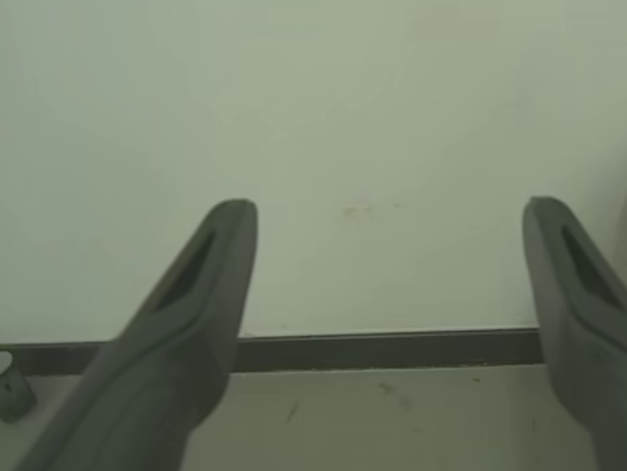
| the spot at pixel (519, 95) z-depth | 551 millimetres. |
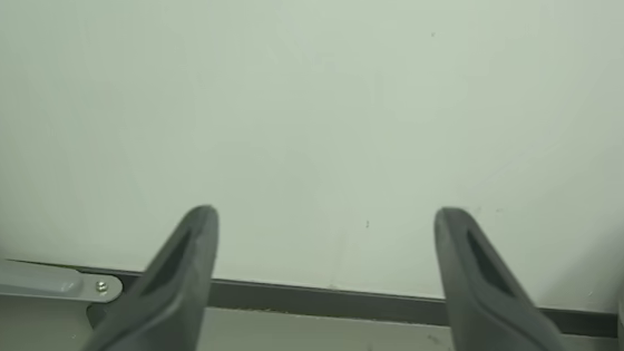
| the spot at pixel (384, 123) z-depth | 625 millimetres. |
